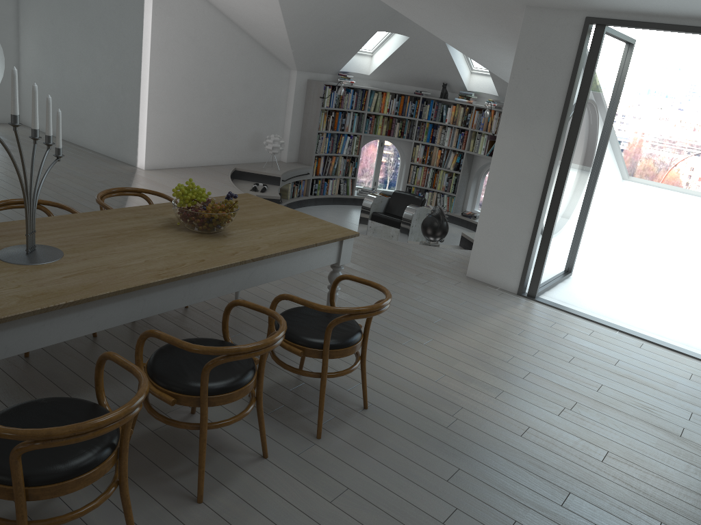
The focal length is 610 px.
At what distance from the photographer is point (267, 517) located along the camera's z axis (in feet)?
8.19

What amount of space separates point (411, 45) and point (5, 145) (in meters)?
7.98

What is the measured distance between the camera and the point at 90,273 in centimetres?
259

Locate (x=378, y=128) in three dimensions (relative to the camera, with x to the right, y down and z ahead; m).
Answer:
(0.49, -2.02, 10.55)

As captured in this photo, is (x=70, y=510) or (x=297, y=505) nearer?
(x=70, y=510)

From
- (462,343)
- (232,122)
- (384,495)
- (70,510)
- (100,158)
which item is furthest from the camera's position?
(232,122)

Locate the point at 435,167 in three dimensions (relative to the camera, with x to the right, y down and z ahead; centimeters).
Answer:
(149, -135, 1058)

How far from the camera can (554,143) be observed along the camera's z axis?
5136 millimetres

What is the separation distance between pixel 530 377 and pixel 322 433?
1626mm

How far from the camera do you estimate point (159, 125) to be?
8.00m

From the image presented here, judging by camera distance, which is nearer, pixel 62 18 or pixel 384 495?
pixel 384 495

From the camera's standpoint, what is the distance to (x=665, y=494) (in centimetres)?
303

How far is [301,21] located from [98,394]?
21.5ft

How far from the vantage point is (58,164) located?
25.0ft

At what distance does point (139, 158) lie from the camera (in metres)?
8.06

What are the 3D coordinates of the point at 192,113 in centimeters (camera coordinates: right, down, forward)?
(-218, -181, 838)

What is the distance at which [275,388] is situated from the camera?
3.43 m

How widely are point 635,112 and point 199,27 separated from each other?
676 inches

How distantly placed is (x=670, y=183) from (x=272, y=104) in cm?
1597

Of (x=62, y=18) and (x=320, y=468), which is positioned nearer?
(x=320, y=468)

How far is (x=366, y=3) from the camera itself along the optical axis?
26.0 feet

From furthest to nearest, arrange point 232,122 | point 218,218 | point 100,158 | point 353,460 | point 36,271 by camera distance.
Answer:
1. point 232,122
2. point 100,158
3. point 218,218
4. point 353,460
5. point 36,271

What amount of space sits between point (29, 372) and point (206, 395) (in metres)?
1.38
